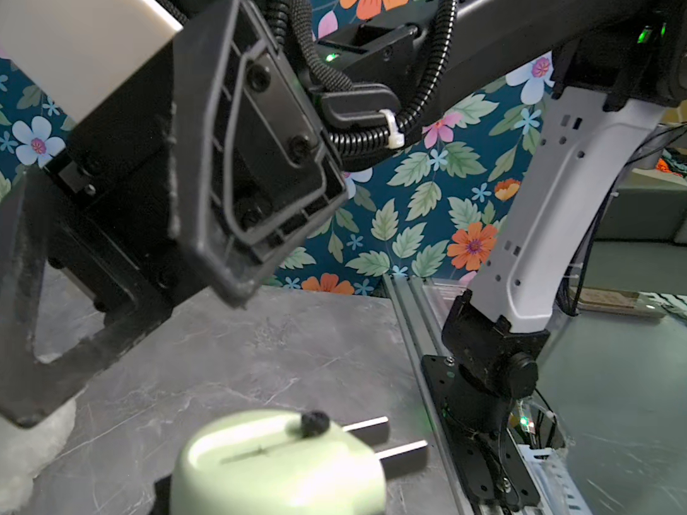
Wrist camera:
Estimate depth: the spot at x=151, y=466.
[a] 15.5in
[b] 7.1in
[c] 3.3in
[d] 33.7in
[a]
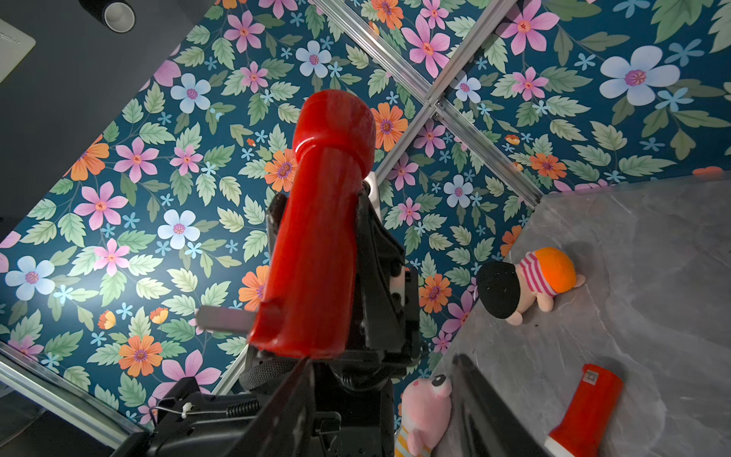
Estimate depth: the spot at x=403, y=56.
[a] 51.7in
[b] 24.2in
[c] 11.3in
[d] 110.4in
[b]
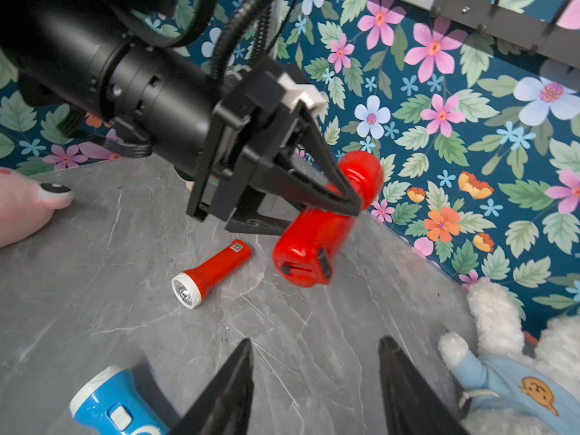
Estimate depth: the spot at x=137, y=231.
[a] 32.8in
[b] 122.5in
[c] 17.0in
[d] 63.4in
[c]
